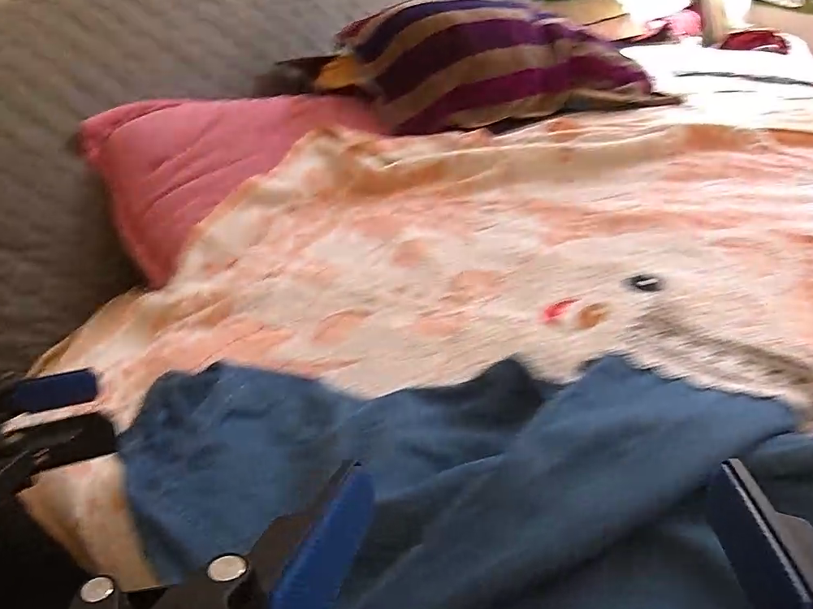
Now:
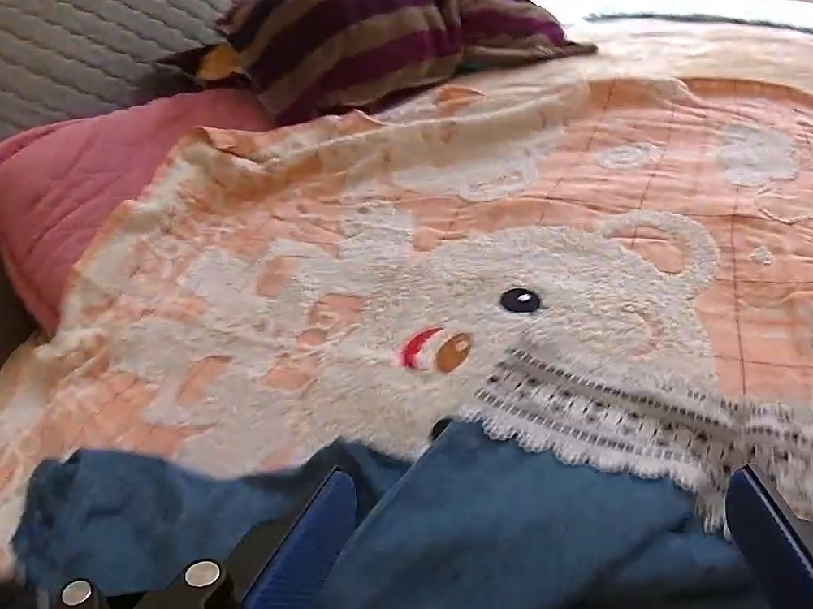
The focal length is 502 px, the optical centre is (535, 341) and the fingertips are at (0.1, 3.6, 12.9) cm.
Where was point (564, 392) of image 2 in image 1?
[692, 342]
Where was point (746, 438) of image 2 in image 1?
out of view
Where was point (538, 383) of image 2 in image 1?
[671, 335]
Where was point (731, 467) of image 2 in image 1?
out of view
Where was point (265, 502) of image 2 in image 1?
[429, 409]
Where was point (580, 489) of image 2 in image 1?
[711, 402]
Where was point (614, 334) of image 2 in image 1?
[721, 312]
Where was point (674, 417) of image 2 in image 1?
[778, 365]
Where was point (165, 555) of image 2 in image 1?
[308, 456]
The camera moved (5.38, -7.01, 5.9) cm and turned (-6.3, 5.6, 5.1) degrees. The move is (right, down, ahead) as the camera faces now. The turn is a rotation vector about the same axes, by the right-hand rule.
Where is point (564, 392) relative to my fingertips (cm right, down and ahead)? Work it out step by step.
Match in image 1: (692, 342)
Lens distortion: small
Corrected for the turn = (692, 342) rotated by (6.3, -5.6, -5.1) degrees = (638, 276)
Shift in y = 276 - 392 = -116 px
Pixels from centre = 276 - 341 = -65 px
Depth = (focal length × move down - pixels from centre × move ahead) / shift = (502 × (-7.01) - (-65) × 5.9) / (-116) = (-3519.02 - (-383.5)) / (-116) = -3135.52 / (-116) = 27.0 cm
Right of the camera = (x - centre x) × depth / focal length = (564 - 535) × 27.0 / 502 = 1.6 cm
Down from the camera = (y - centre y) × depth / focal length = (392 - 341) × 27.0 / 502 = 2.7 cm
Offset = (right, down, depth) - fingertips = (1.6, 2.7, 27.0) - (0.1, 3.6, 12.9) = (1.5, -0.9, 14.1) cm
Between the fingers? no
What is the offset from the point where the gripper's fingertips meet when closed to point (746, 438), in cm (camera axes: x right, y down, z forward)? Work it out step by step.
Match in image 1: out of view, so can't triangulate
Depth by eye ≈ 22.0 cm
Right of the camera ≈ 10.0 cm
Down from the camera ≈ 4.6 cm
Offset = (right, down, depth) - fingertips = (10.0, 4.6, 22.0) - (0.1, 3.6, 12.9) = (9.9, 1.0, 9.1) cm
Between the fingers? no
